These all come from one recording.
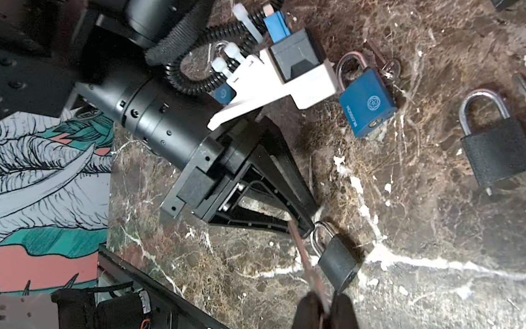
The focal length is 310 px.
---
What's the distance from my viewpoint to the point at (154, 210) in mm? ~569mm.
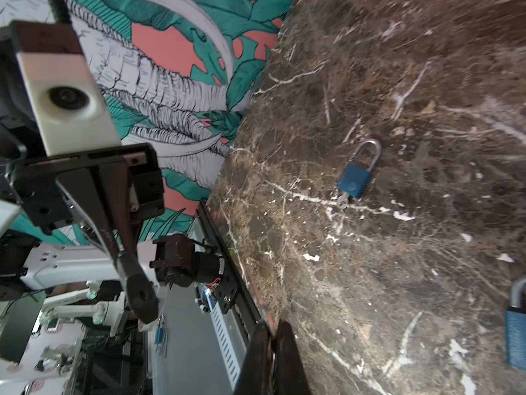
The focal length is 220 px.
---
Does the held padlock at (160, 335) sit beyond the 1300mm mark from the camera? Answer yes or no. No.
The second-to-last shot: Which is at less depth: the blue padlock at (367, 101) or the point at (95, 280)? The blue padlock at (367, 101).
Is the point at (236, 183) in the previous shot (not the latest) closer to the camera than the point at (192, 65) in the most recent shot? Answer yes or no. Yes.
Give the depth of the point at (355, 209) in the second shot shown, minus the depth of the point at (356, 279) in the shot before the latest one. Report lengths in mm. 50mm.
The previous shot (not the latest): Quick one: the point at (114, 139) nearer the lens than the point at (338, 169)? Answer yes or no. No.
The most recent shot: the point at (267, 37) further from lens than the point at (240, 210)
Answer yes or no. Yes.
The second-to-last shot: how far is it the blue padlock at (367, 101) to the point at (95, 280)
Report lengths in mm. ~806mm.
